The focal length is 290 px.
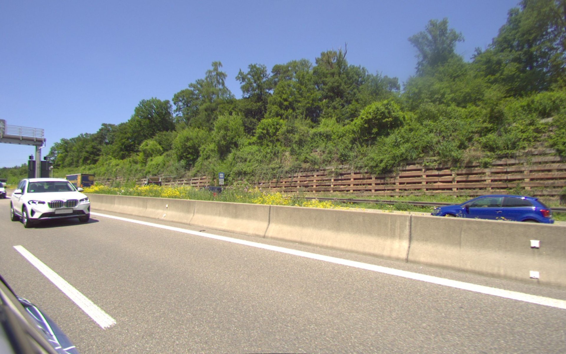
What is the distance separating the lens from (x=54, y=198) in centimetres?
1134

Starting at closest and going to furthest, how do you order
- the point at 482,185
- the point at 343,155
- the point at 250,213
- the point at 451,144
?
the point at 250,213, the point at 482,185, the point at 451,144, the point at 343,155

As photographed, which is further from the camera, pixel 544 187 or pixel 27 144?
pixel 27 144

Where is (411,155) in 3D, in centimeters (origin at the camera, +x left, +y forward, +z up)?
(-1241, 2756, 183)

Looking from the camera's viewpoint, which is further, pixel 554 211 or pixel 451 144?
pixel 451 144

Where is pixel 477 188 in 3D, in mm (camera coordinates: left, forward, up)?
(-16195, 24010, -1023)

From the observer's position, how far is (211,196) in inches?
394

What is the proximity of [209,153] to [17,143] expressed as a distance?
2483 centimetres

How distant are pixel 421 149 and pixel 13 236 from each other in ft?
92.8

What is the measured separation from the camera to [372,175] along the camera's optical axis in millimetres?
29934

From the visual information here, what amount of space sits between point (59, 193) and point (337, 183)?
1008 inches

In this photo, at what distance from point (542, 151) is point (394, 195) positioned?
36.6 ft

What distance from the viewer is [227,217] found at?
868 cm

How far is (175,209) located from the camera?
1067cm

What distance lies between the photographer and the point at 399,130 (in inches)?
1160

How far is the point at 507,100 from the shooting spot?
76.7 ft

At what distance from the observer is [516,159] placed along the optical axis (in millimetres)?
22593

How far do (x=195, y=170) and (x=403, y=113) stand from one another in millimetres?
36179

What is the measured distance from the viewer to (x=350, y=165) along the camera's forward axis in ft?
104

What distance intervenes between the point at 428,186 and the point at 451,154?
330cm

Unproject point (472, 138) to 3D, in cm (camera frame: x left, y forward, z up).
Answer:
(-1659, 2519, 315)

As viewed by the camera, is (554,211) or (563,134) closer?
(554,211)

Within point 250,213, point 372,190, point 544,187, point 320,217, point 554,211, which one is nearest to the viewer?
point 320,217
